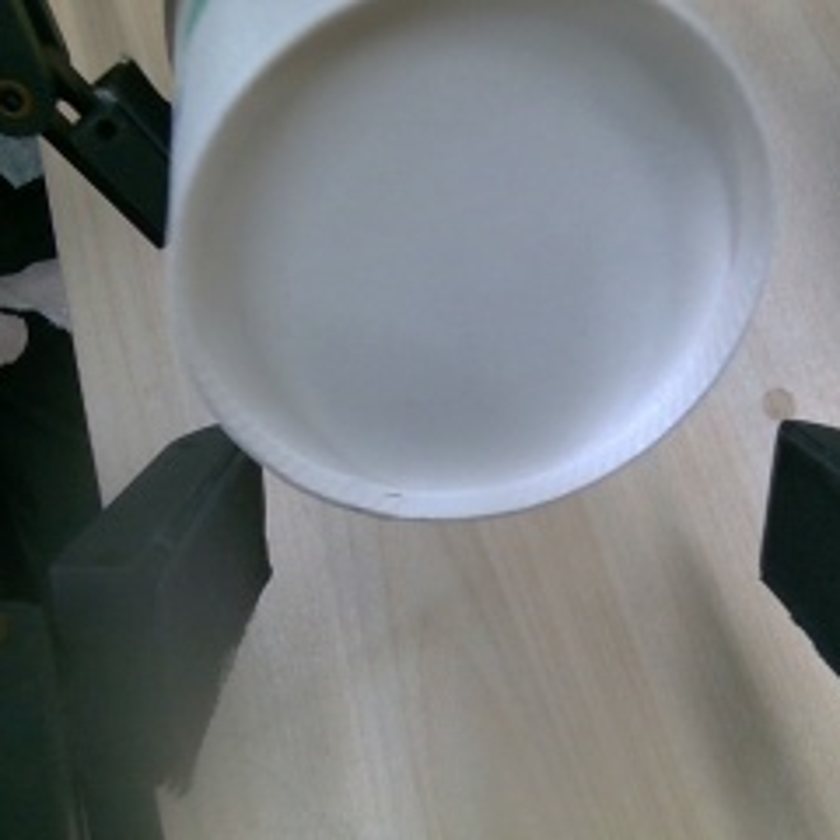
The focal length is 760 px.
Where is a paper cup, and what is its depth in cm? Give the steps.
Position in the image: (470, 190)
Endpoints: (169, 259), (768, 259)
Apparent span = 768 - 169 = 599 px
Real span ≈ 5.4 cm
Depth = focal length × real span / apparent span = 760 × 5.4 / 599 = 6.9 cm
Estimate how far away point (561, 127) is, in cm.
6.4
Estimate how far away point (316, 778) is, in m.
0.16
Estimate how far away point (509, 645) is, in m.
0.15
